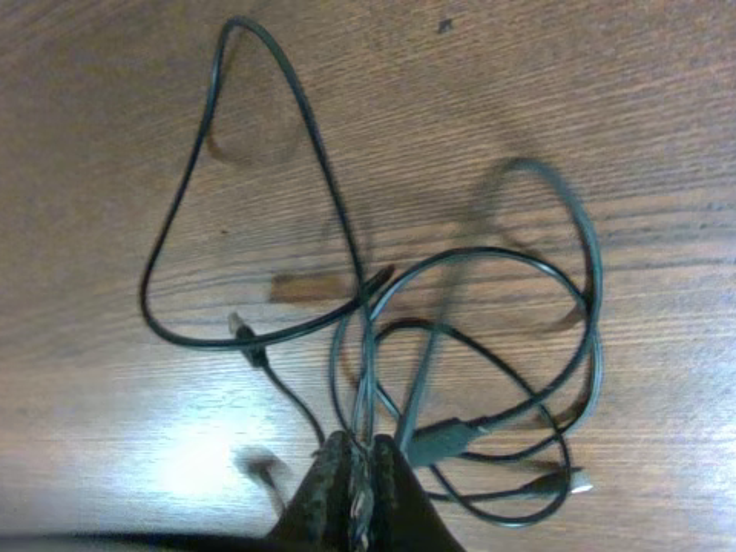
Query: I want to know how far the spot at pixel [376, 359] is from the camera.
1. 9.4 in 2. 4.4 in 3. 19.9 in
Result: 1
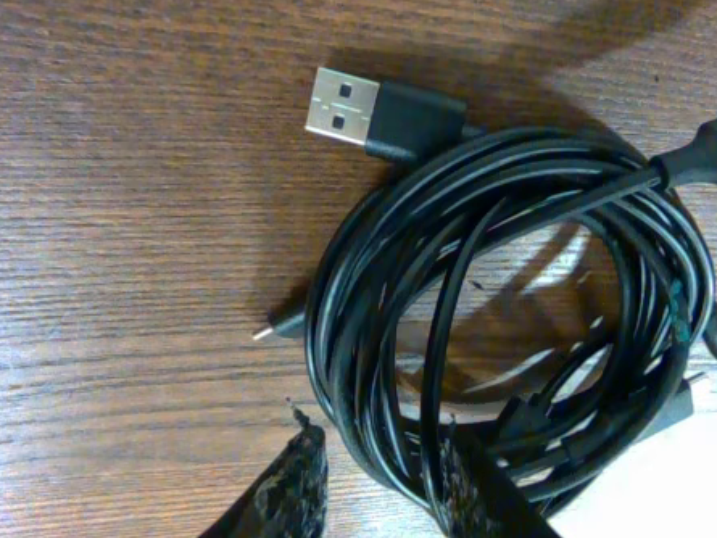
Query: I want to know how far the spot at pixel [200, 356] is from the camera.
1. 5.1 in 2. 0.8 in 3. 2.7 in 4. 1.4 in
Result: 1
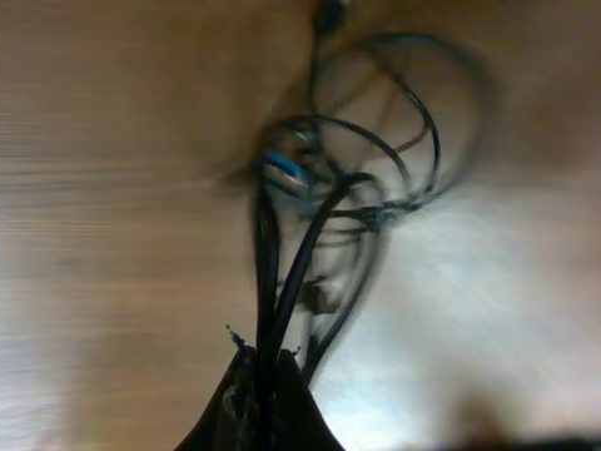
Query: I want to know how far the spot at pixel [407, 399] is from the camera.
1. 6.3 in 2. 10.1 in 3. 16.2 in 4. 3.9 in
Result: 3
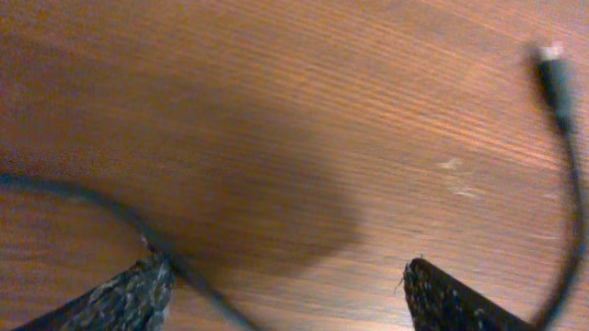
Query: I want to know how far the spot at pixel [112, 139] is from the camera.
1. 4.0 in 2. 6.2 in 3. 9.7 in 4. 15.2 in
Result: 1
